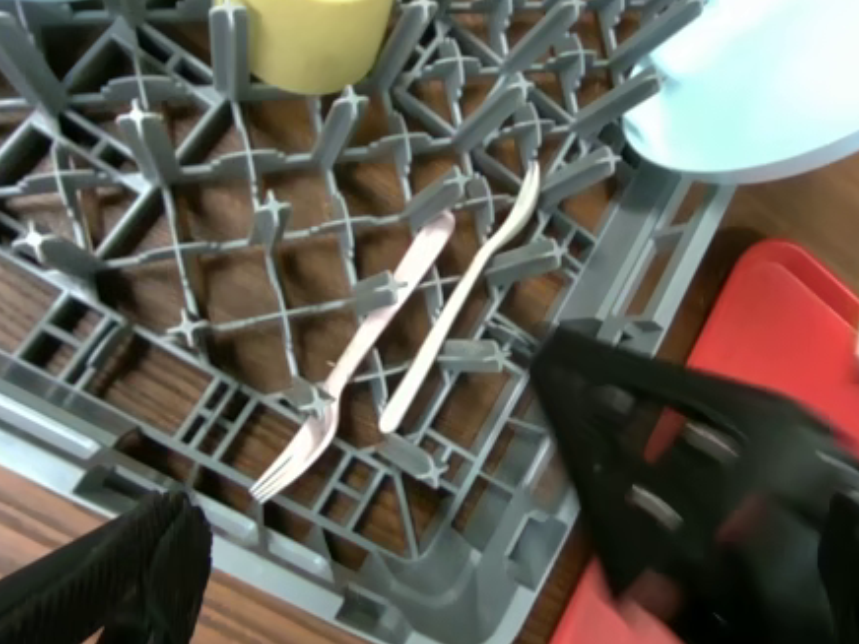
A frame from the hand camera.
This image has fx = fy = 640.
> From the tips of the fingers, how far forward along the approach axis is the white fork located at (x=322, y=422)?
approximately 17.1 cm
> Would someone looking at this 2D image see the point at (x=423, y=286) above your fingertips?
yes
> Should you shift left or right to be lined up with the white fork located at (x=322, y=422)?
left
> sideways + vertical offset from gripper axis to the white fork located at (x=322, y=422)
left 9.0 cm / down 11.0 cm
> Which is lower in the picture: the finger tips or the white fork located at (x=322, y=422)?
the finger tips
